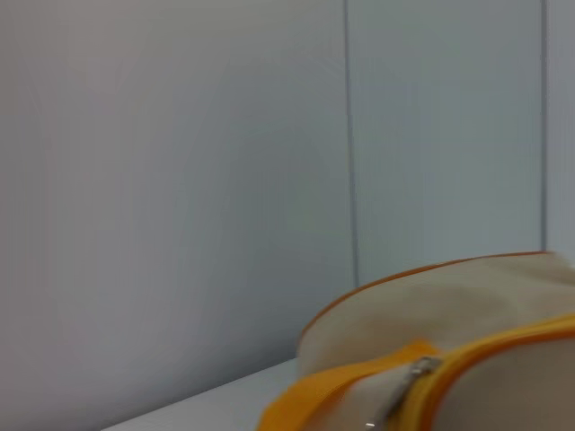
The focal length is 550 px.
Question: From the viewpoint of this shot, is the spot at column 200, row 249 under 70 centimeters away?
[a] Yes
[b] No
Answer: a

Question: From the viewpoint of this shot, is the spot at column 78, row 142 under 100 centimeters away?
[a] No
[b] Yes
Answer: b

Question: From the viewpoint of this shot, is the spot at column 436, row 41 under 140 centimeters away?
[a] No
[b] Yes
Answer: b

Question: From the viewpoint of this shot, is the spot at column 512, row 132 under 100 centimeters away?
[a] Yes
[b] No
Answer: a

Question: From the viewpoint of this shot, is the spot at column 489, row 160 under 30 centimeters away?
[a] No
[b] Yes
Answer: a

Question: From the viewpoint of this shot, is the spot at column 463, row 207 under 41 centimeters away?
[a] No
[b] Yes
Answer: a

